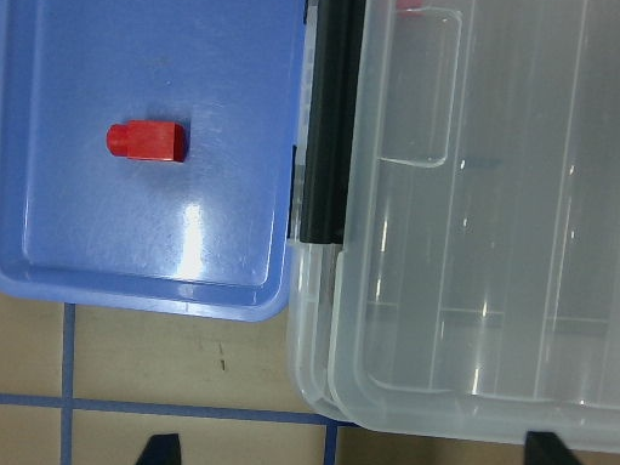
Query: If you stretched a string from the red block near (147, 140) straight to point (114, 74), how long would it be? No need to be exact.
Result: about 7 centimeters
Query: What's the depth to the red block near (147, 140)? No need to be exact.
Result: about 46 centimeters
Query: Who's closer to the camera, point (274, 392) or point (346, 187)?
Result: point (346, 187)
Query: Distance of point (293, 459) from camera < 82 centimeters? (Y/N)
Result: Y
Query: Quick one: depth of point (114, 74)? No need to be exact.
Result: about 48 centimeters
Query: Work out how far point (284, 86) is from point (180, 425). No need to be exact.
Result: about 32 centimeters
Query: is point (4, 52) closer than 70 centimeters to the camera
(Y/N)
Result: Y
